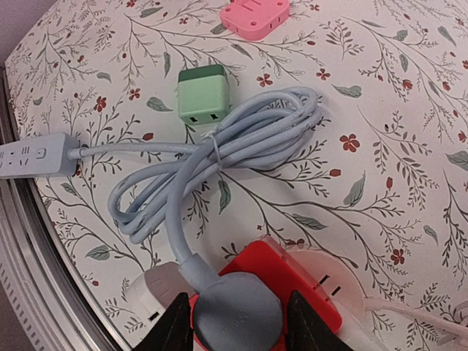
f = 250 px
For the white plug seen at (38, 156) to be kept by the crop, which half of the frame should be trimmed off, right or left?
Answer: right
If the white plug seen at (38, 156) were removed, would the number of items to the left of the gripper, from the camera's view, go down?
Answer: yes
